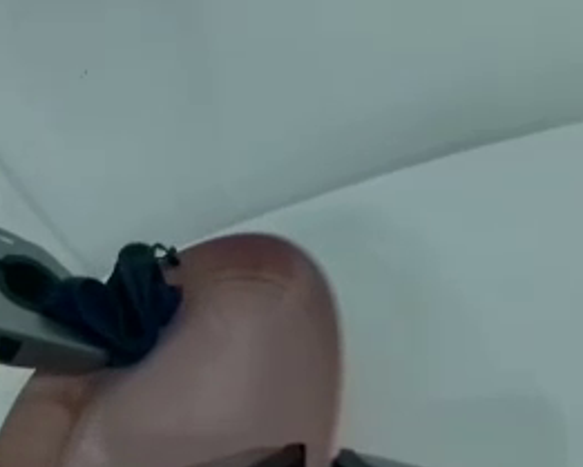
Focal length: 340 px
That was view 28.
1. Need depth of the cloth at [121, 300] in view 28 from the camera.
8.2 inches
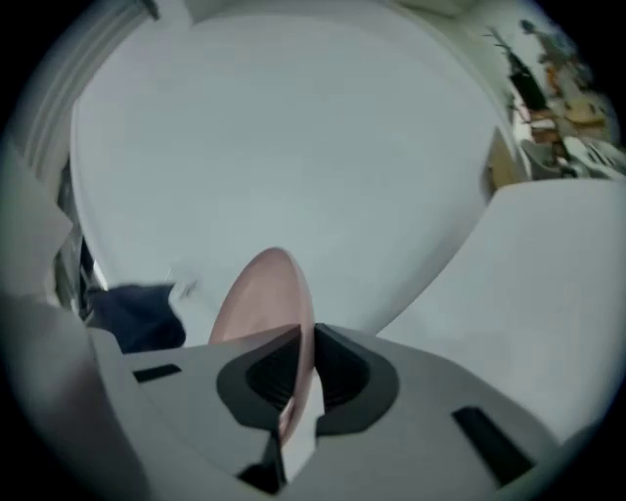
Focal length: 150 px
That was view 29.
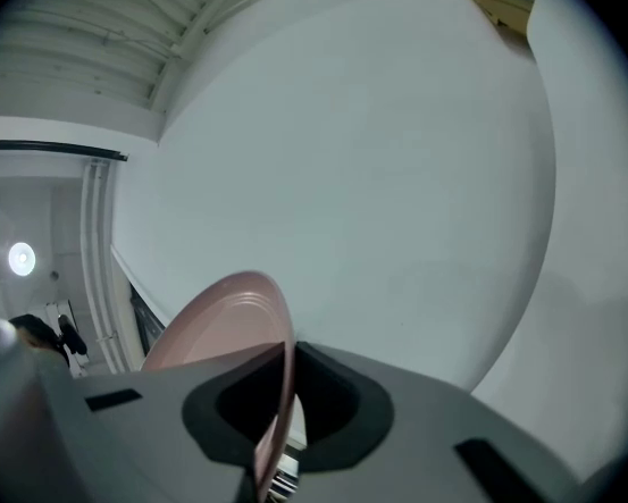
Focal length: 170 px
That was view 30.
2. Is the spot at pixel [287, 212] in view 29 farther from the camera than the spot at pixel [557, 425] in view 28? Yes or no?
yes
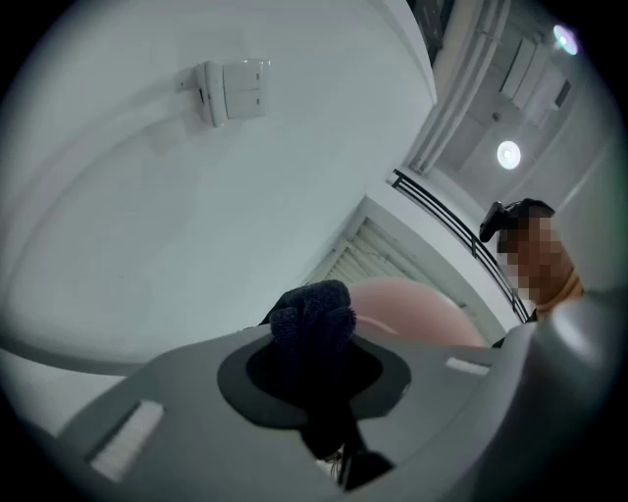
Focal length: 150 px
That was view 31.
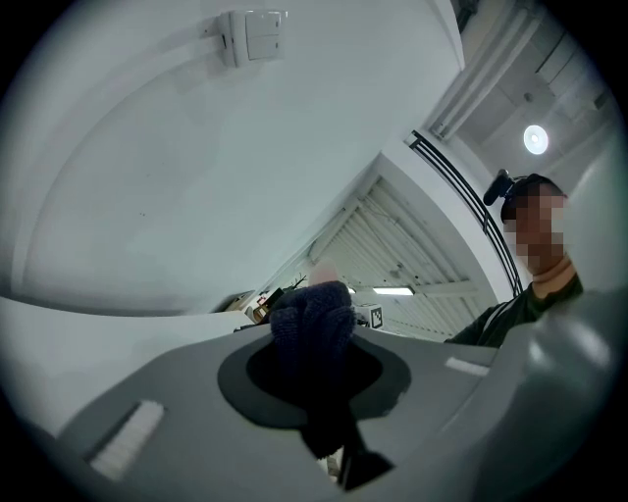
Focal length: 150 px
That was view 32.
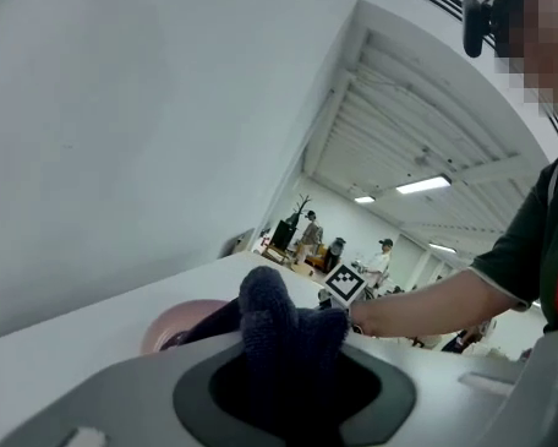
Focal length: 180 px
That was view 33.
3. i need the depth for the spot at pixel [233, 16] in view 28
12.9 inches
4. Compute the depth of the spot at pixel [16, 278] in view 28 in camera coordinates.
7.9 inches
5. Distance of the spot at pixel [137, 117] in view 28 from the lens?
14.6 inches
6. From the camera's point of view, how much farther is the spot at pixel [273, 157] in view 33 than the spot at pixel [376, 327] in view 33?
34.8 inches
